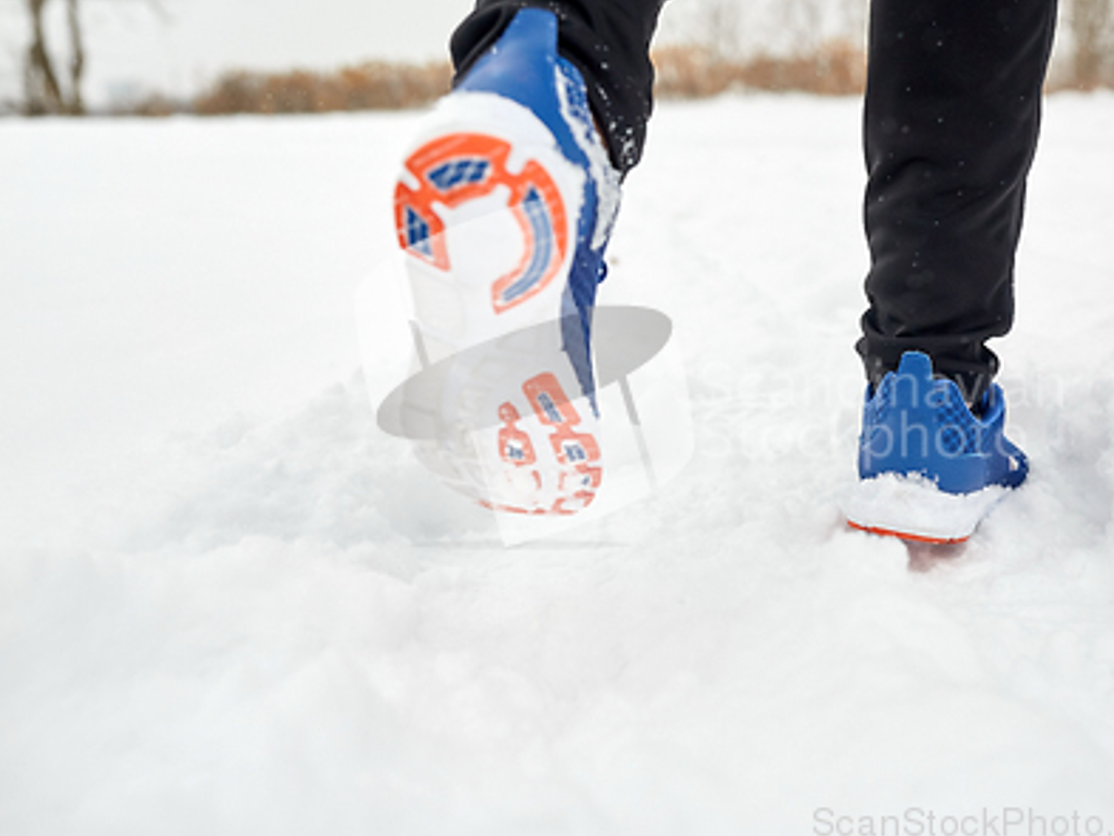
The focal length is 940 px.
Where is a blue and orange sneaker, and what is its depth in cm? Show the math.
Position in the image: (508, 276)
Edges: (508, 26), (514, 508)
Size in pixels = sqrt((514 - 508)^2 + (508 - 26)^2) = 482 px
True size: about 27.0 cm
Depth = focal length * true size / size in pixels = 940 * 27.0 / 482 = 52.7 cm
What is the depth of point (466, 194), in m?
0.495
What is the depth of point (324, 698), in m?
0.453
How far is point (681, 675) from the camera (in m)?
0.509
